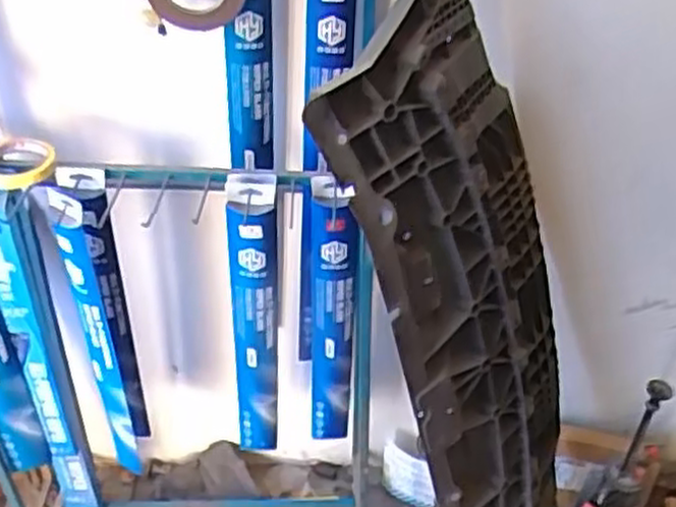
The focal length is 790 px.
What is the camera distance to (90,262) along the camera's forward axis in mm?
1042

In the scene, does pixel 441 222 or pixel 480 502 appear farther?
pixel 480 502

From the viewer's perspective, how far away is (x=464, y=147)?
1.03m

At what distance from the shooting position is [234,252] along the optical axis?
1.06 metres

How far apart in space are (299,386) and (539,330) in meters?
0.49

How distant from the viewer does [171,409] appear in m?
1.56

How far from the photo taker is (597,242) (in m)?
1.41

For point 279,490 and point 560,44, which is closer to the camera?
point 560,44

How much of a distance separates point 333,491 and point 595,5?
1.08 m

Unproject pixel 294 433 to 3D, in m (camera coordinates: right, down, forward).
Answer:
(-0.088, 0.366, 1.621)

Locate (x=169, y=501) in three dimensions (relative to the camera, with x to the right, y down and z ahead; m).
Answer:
(-0.320, 0.471, 1.522)

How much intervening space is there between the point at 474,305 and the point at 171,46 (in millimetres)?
548

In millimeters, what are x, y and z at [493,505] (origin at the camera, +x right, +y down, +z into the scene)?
(261, 423, 1322)

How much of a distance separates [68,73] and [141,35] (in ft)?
0.51

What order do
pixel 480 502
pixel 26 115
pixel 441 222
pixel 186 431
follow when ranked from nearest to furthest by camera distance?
pixel 441 222, pixel 26 115, pixel 480 502, pixel 186 431

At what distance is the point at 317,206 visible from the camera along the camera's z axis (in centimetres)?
106.2

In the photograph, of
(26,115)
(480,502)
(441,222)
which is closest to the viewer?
(441,222)

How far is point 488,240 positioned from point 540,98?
34.2 cm

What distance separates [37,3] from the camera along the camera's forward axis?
1020 millimetres

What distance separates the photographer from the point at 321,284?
1148mm

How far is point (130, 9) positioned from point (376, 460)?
3.435 feet

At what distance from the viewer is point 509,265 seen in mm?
1173

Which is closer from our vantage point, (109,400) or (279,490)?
(109,400)
